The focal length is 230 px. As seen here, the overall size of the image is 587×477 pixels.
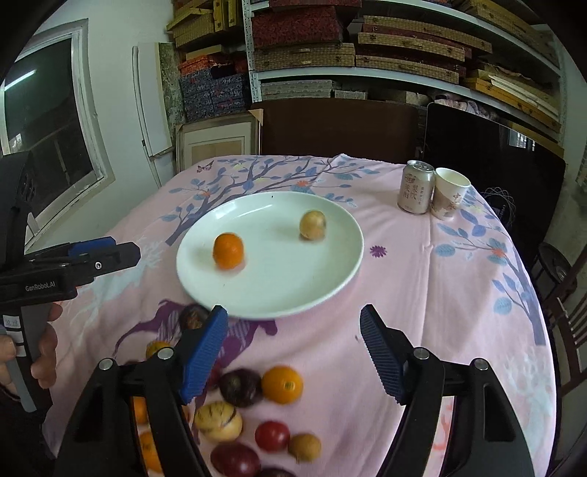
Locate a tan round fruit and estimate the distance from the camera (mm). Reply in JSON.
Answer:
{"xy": [312, 224], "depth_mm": 324}

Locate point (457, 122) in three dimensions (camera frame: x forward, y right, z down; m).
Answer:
(0.715, 0.747, -0.588)

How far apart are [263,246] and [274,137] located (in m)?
1.02

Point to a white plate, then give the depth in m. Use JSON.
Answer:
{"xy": [330, 279], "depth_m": 0.267}

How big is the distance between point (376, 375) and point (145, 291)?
1.063 feet

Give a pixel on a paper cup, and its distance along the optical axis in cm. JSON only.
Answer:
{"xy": [449, 198], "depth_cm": 32.7}

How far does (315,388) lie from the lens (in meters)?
0.18

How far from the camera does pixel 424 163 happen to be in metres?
0.36

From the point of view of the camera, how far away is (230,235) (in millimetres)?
289

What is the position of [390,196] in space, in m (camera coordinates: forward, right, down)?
(0.436, 0.201, -0.112)

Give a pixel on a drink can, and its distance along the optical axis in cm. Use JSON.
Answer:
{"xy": [415, 187], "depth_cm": 35.3}

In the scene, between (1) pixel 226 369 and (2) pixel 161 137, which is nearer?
(1) pixel 226 369

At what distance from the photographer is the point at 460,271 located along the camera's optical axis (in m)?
0.26

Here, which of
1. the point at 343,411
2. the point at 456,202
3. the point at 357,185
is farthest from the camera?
the point at 357,185

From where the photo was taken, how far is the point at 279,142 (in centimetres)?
115.7

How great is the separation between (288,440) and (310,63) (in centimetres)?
130.3

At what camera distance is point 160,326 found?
0.785 feet

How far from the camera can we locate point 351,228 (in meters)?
0.32

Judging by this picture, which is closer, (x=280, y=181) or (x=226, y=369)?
(x=226, y=369)

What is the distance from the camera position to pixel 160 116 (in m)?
1.13
